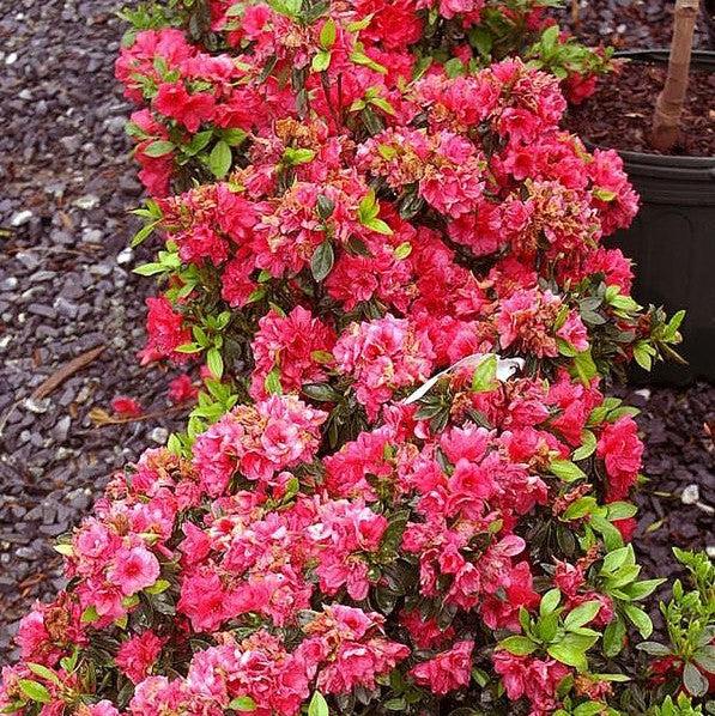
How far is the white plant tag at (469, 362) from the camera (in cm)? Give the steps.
Endpoints: (408, 395), (522, 369)
Actual size ≈ 18.7 cm
Size in pixels = √((522 - 408)² + (395 - 369)²) = 117 px
Focal length ≈ 1130 px
Distance = focal length · actual size / size in pixels = 1130 · 18.7 / 117 = 180.6 cm
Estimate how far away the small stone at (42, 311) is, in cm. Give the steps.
Endpoints: (28, 307), (56, 314)
Actual size ≈ 8.5 cm
Size in pixels = √((56 - 28)² + (314 - 307)²) = 29 px
Distance = focal length · actual size / size in pixels = 1130 · 8.5 / 29 = 331.2 cm
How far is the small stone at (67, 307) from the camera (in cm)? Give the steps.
Endpoints: (54, 302), (77, 313)
Actual size ≈ 7.5 cm
Size in pixels = √((77 - 54)² + (313 - 302)²) = 25 px
Distance = focal length · actual size / size in pixels = 1130 · 7.5 / 25 = 339.0 cm
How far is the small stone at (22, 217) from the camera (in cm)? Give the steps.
Endpoints: (9, 223), (32, 212)
Actual size ≈ 7.9 cm
Size in pixels = √((32 - 9)² + (223 - 212)²) = 25 px
Distance = focal length · actual size / size in pixels = 1130 · 7.9 / 25 = 357.1 cm
